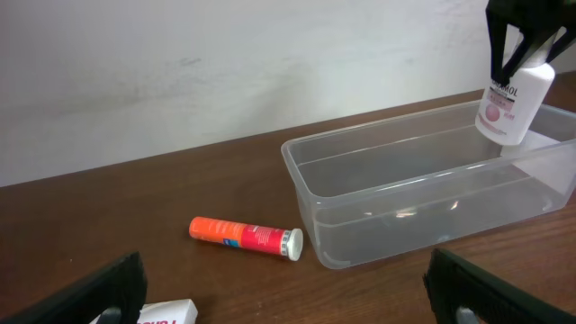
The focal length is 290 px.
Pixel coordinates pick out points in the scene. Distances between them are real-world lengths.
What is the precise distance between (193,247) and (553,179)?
411 millimetres

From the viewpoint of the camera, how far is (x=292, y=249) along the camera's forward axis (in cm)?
30.9

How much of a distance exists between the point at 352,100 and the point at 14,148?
2.263 feet

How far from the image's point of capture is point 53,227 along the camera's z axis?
439mm

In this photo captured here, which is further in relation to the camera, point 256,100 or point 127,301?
point 256,100

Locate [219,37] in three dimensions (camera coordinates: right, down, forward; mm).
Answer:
(-130, -234, 544)

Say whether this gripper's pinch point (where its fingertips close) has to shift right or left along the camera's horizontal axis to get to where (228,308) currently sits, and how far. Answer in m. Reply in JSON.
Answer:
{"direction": "left", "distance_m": 0.057}

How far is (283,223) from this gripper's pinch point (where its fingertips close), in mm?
285

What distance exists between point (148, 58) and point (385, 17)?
0.468 meters

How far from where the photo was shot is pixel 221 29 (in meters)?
0.539

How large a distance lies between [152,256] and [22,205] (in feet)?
1.117

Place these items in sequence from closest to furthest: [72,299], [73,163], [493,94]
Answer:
[72,299] → [493,94] → [73,163]

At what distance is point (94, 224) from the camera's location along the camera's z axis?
43.1cm

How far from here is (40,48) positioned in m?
0.496

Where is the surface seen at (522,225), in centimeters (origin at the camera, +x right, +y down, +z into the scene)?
(26.0, 7.0, 32.1)

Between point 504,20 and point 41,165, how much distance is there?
0.782m

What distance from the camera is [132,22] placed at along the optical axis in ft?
1.661

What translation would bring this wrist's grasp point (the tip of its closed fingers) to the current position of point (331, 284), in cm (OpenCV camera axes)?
(4.3, 8.7, 19.3)

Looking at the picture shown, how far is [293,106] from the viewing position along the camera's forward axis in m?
0.636

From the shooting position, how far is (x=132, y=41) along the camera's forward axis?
52.0 centimetres

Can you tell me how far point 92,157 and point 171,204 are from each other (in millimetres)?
280

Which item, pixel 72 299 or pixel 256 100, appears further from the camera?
pixel 256 100

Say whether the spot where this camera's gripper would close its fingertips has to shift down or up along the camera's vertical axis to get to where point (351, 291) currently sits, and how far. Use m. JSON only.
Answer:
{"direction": "down", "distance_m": 0.090}

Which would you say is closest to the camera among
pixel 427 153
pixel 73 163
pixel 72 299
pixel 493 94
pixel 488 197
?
pixel 72 299

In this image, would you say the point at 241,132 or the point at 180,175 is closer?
the point at 180,175

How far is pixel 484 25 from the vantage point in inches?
25.09

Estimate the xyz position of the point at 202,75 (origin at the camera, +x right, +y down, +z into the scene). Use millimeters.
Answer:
(-167, -171, 569)
